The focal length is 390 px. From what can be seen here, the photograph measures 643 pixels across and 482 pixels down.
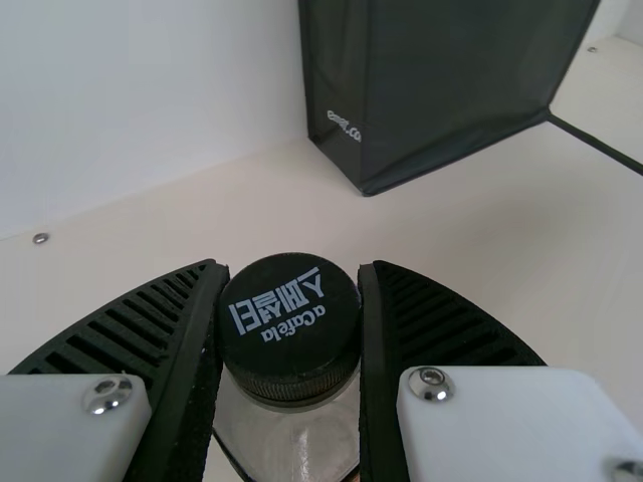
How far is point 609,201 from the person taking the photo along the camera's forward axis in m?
0.399

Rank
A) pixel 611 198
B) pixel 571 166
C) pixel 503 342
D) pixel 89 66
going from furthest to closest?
1. pixel 571 166
2. pixel 611 198
3. pixel 89 66
4. pixel 503 342

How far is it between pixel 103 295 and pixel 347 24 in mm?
316

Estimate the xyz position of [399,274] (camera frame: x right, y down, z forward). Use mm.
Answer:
(22, 11, 114)

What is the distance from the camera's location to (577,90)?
21.33 inches

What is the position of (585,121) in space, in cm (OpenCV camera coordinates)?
(33.6, -14.5, 49.4)

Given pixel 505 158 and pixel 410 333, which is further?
pixel 505 158

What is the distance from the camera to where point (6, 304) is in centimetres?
34.6

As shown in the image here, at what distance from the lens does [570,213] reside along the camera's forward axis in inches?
15.40

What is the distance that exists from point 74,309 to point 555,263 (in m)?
0.429

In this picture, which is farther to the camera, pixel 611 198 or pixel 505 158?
pixel 505 158

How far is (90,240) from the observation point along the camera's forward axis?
15.49 inches

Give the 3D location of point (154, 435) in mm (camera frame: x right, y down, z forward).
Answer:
(-29, 35, 67)

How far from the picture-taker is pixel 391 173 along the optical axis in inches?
16.48

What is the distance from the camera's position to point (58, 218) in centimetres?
41.3

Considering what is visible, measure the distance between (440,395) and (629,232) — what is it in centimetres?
41.1

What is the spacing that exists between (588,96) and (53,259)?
0.679m

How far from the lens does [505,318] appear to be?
0.318 m

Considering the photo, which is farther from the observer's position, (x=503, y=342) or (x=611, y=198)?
(x=611, y=198)

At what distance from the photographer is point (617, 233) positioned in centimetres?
37.1

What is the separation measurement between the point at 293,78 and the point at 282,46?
0.038m

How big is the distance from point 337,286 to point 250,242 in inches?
11.16

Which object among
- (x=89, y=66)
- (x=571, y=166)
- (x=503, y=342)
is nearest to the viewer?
(x=503, y=342)
